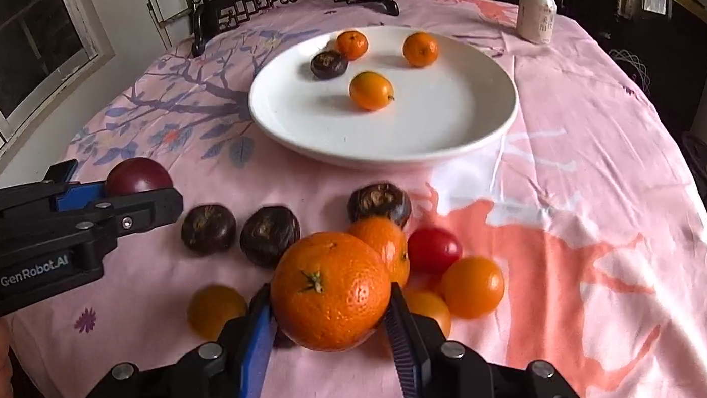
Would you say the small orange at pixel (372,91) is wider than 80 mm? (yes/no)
No
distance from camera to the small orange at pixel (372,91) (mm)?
Maybe 252 mm.
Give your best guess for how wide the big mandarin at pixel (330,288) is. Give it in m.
My estimate is 0.039 m.
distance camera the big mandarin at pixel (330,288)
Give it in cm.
The big mandarin at pixel (330,288) sits about 9.5 cm away.
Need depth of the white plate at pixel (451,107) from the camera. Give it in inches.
Approximately 10.6 in.
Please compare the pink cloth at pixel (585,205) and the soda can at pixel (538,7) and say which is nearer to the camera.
The nearer one is the pink cloth.
